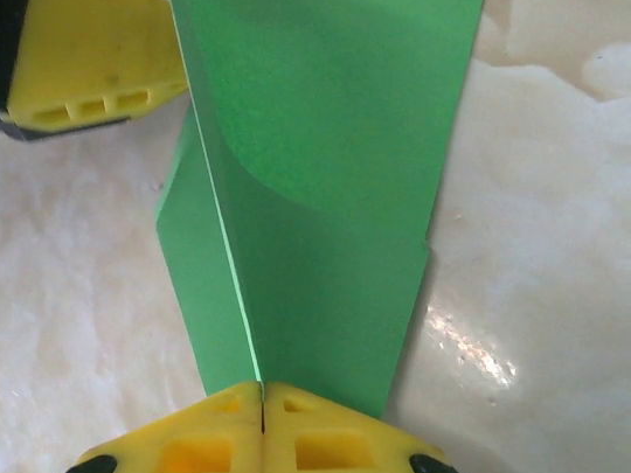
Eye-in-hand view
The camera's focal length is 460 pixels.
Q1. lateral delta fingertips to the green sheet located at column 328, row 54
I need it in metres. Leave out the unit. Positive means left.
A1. -0.020

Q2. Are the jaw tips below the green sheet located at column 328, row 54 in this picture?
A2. yes

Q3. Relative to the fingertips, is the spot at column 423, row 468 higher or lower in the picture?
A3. lower

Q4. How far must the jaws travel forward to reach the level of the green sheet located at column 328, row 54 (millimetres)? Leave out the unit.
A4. 71

